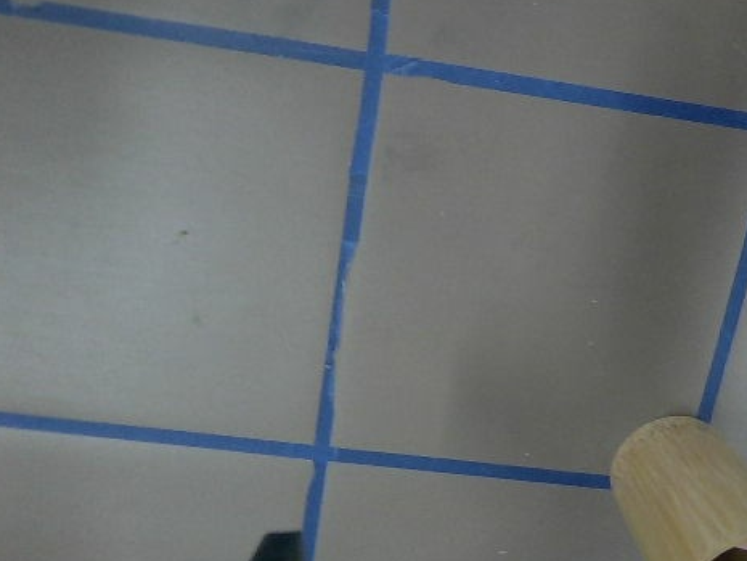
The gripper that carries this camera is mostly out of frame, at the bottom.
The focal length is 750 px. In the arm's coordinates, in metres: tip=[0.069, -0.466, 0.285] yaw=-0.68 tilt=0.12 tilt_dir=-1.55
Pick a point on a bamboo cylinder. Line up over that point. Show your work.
Bamboo cylinder: at (691, 502)
Where the gripper would land: (455, 273)
Gap right in the image ~ 0.118 m
Gap up in the image ~ -0.112 m
Image right, in the arm's axes = (cos(yaw), sin(yaw)) = (cos(-0.68), sin(-0.68)) = (0.778, -0.629)
Image up, in the arm's axes = (-sin(yaw), cos(yaw)) = (0.629, 0.778)
Move = gap right * image right + gap up * image up = 0.118 * (0.778, -0.629) + (-0.112) * (0.629, 0.778) = (0.021, -0.161) m
Goal = tip + move = (0.069, -0.466) + (0.021, -0.161) = (0.090, -0.627) m
Length of the move = sqrt(0.021**2 + (-0.161)**2) = 0.162 m
Lined up already (within 0.02 m)? 0.162 >= 0.02, so no
